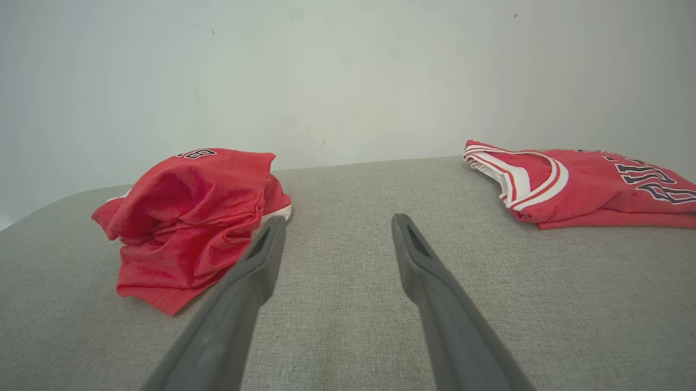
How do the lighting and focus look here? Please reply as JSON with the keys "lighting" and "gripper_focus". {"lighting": "soft and fairly even", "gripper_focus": "slightly blurry"}
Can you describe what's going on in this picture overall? A robot gripper's two grey fingers reach in from the bottom over a grey, fabric-like surface. Two bundles of red clothing lie on that surface, one crumpled on the left and one more flattened on the right. A plain pale wall fills the background.
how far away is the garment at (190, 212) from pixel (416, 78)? 49.0 cm.
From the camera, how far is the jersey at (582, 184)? 25.4 cm.
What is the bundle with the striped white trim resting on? It is resting on the grey, fabric-like surface.
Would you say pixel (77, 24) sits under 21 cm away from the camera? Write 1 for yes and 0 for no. 0
